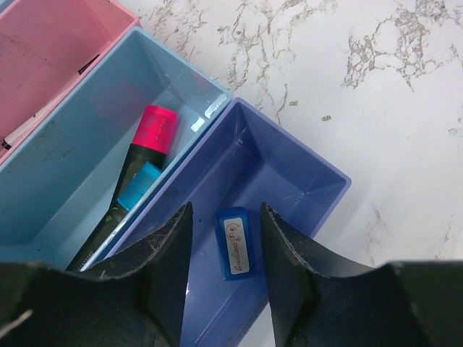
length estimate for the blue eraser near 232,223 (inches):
1.5
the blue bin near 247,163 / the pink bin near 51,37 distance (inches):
6.6
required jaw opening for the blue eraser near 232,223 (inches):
0.7
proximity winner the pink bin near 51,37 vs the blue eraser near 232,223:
blue eraser
